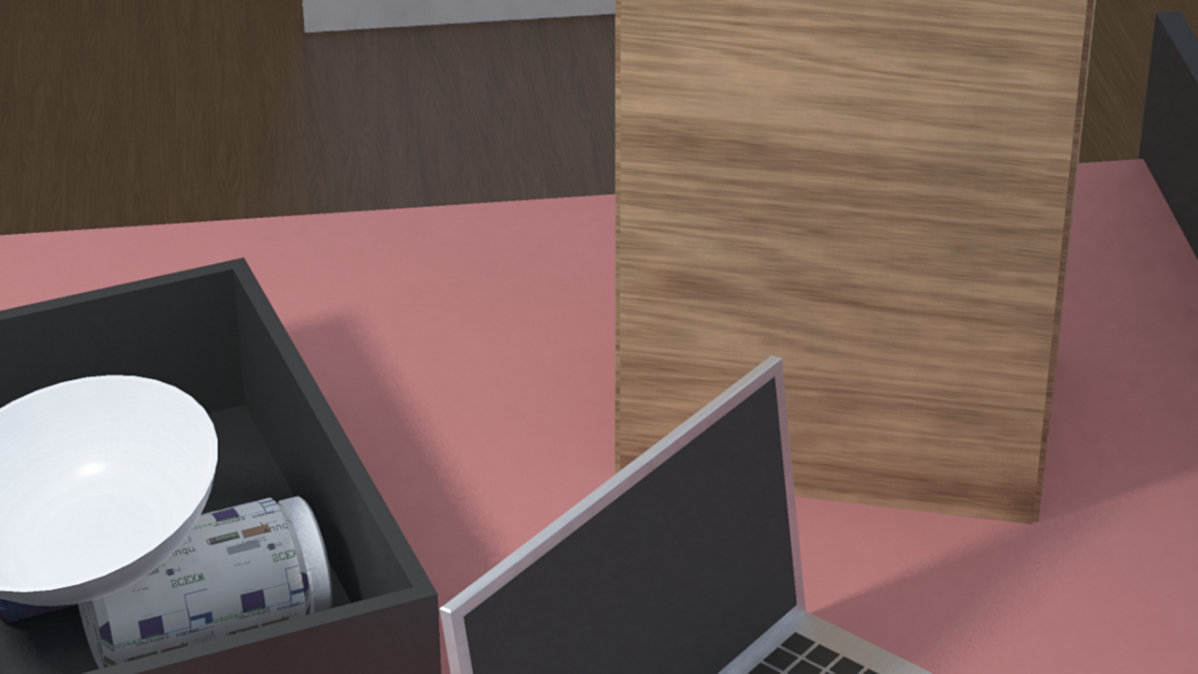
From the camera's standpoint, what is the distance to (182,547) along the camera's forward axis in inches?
71.49

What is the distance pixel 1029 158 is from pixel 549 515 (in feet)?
1.38

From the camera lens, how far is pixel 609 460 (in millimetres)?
2035

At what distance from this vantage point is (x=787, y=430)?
1.81 metres

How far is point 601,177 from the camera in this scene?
3.91 m

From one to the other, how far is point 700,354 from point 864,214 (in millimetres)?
162

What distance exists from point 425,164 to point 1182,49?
1.82 meters

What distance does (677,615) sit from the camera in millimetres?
1766

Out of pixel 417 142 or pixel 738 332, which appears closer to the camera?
pixel 738 332

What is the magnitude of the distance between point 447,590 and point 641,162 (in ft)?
1.02

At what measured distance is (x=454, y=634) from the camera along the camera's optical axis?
1.60 m

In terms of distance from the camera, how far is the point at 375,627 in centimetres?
172.2

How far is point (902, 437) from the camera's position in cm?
195.4

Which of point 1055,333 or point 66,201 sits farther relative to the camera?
point 66,201

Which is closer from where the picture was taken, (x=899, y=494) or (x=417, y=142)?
(x=899, y=494)

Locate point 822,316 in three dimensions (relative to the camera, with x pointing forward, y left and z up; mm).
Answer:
(1912, -148, 13)

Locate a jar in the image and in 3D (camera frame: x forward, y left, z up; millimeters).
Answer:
(217,583), at (1811, 239, -154)

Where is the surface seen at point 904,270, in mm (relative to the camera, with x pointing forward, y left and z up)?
(1879, -198, 43)
